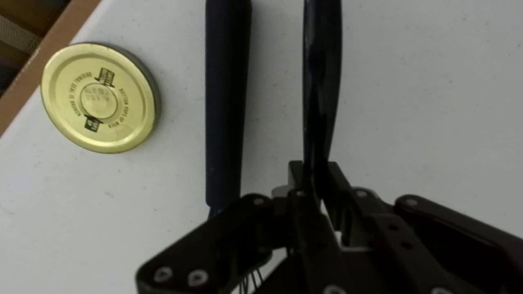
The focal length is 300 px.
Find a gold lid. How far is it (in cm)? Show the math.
Location: (99, 90)
Opposite edges: (86, 148), (111, 47)
Apparent size = sqrt((111 - 86)**2 + (148 - 47)**2) = 104 px
Real size ~ 6.5 cm
Distance from the camera = focal length * real size / apparent size = 300 * 6.5 / 104 = 18.8 cm
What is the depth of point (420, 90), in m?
0.18
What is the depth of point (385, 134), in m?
0.19
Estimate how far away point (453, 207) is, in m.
0.22
